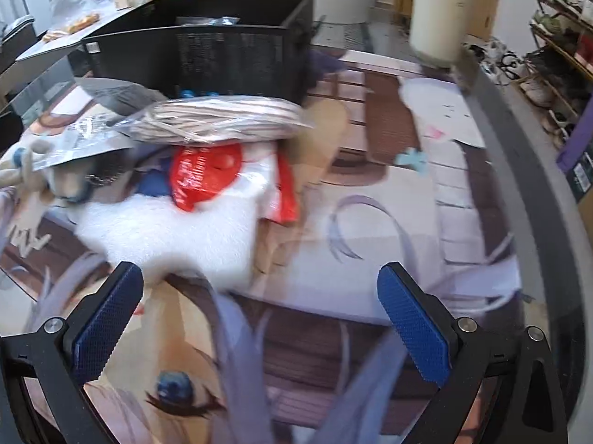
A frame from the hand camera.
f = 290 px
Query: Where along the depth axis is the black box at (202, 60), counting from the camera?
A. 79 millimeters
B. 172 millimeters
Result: B.
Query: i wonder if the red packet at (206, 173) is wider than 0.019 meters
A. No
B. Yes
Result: B.
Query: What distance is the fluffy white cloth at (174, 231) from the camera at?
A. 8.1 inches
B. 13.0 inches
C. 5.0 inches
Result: C.
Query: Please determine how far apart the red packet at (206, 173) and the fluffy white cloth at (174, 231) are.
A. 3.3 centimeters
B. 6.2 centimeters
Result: A.
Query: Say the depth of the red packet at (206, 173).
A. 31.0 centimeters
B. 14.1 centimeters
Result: B.
